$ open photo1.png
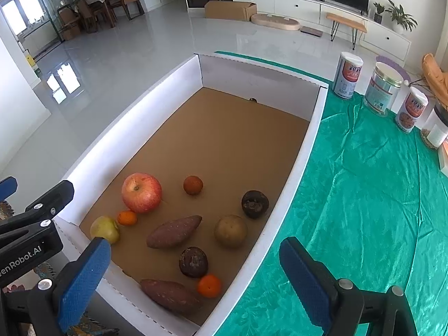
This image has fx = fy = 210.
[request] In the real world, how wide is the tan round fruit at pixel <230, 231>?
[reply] 43 mm
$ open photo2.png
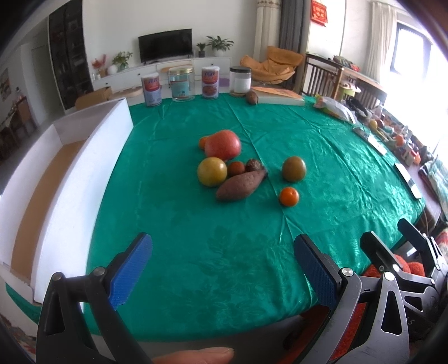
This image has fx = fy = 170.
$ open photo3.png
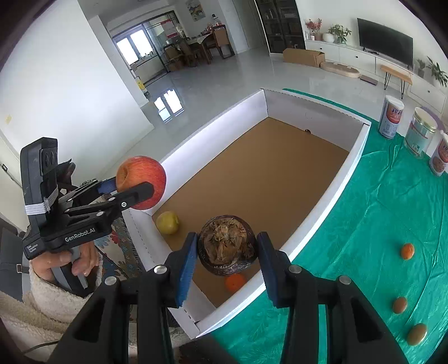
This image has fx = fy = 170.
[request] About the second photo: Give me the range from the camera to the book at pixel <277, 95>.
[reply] 567 mm
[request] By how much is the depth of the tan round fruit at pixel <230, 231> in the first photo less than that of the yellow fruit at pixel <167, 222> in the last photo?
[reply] 56 mm
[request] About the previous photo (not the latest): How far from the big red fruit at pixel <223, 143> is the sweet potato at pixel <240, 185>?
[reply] 89 mm
